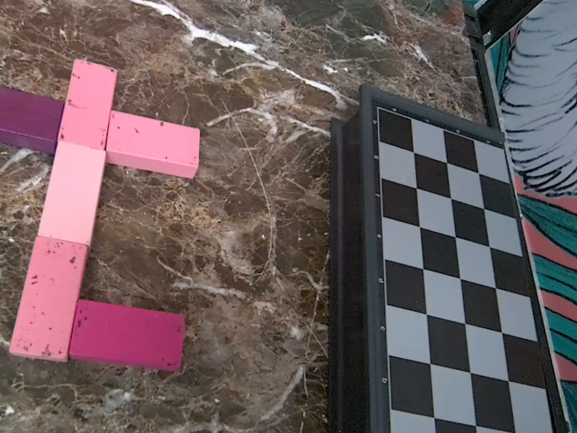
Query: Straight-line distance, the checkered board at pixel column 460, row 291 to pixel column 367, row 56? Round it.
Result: about 22 cm
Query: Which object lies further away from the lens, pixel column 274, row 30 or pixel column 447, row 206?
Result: pixel column 274, row 30
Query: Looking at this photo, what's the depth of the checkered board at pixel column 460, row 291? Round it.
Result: about 29 cm
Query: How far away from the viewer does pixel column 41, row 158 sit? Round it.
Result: about 22 cm
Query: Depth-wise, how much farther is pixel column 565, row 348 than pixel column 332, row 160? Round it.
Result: about 10 cm
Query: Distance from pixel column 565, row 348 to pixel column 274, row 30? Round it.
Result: about 37 cm
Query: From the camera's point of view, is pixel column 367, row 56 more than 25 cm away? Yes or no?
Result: yes
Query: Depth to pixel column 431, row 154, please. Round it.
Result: about 33 cm
